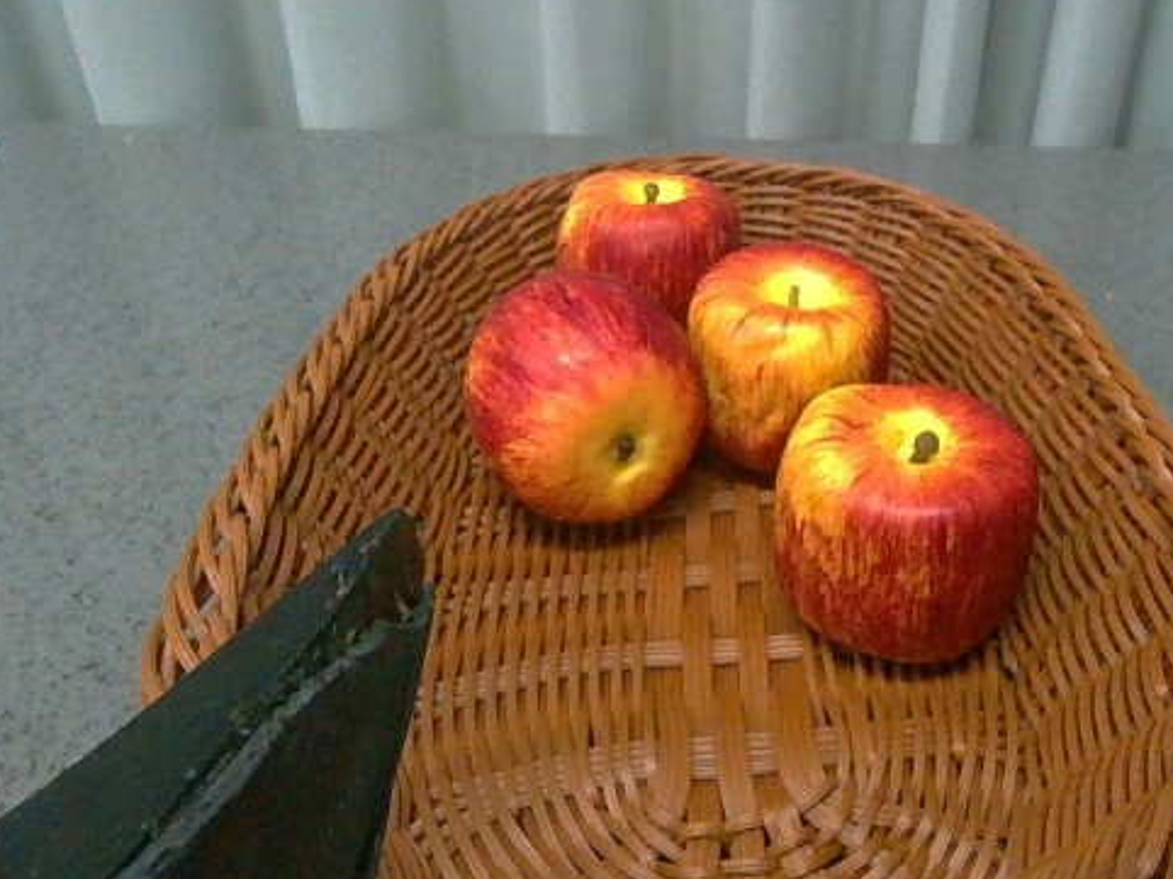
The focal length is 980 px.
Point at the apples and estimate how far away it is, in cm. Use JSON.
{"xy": [908, 507], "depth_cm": 23.1}
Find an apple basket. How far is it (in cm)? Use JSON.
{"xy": [726, 743], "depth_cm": 24.0}
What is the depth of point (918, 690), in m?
0.252
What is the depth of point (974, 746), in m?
0.235
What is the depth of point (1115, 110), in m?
0.643
